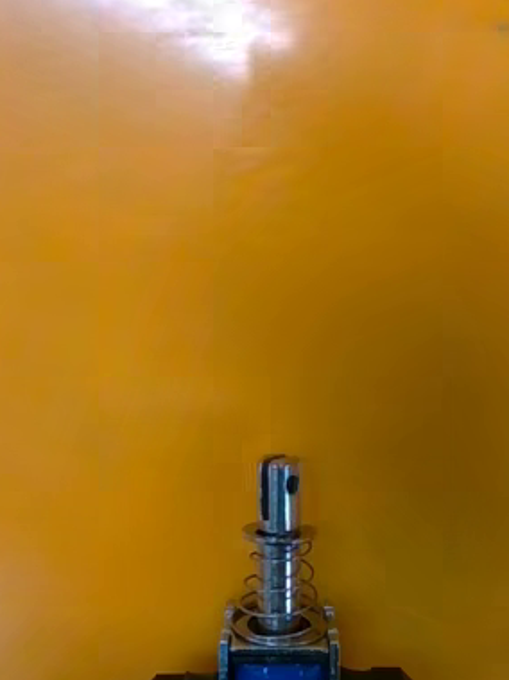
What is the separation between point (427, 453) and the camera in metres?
0.099

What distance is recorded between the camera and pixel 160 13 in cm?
8.9

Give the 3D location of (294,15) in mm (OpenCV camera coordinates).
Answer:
(5, -40, 88)

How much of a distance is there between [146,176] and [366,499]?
5.4 cm

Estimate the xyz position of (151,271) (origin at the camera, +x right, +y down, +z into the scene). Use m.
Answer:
(-0.014, -0.009, 0.095)

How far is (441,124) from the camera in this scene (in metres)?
0.090

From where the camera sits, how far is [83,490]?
10.2 centimetres

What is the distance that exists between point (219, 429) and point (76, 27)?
55 millimetres

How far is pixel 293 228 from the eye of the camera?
0.306ft

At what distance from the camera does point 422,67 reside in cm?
8.9

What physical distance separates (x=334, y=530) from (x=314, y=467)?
1.0 centimetres

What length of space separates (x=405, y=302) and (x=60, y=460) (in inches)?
2.10

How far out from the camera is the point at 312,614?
0.098 m

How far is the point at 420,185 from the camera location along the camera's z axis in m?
0.092

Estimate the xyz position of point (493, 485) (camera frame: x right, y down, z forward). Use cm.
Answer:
(3.4, 2.1, 9.9)

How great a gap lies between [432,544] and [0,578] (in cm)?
6.4

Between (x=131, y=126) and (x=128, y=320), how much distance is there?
25 mm

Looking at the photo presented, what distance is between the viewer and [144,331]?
9.7cm
